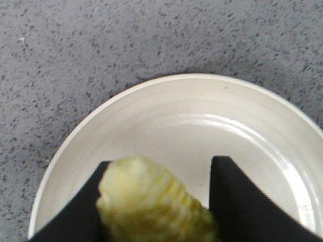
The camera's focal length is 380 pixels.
> 7 inches forward along the gripper axis — would that still leave it short of the plate at pixel (256, 128)? Yes or no?
No
> Do we move right or left to line up with the plate at pixel (256, 128)?
right
> State the distance between the gripper fingertips and the cob at pixel (157, 220). Give it in inches.
1.3
